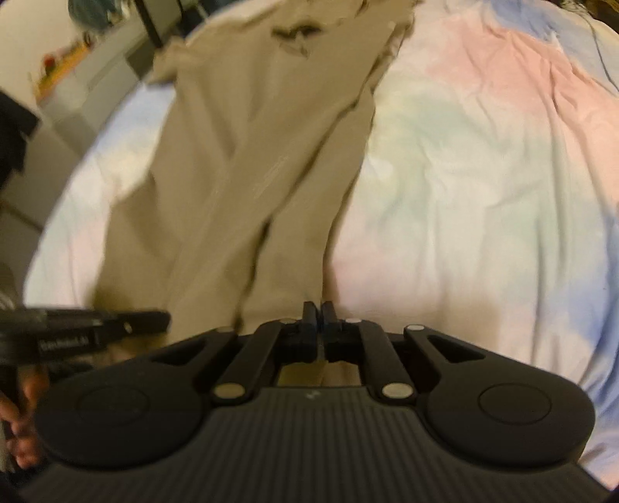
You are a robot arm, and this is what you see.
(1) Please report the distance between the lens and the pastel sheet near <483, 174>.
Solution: 217 mm from the camera.
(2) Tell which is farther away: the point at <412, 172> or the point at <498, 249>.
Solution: It would be the point at <412, 172>.
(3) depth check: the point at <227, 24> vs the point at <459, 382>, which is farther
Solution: The point at <227, 24> is farther.
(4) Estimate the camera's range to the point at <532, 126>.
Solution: 220 mm from the camera.
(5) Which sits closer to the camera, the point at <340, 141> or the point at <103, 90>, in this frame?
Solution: The point at <340, 141> is closest.
